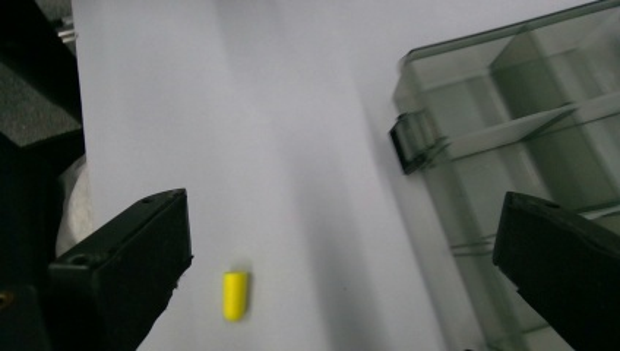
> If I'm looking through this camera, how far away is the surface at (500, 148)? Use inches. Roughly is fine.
7 in.
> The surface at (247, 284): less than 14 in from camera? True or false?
True.
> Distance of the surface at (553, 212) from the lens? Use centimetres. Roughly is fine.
7 cm.
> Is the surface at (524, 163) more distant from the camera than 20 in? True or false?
False.
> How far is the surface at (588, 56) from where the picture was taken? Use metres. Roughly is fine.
0.19 m.
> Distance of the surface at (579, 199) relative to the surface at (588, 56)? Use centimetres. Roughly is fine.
10 cm.
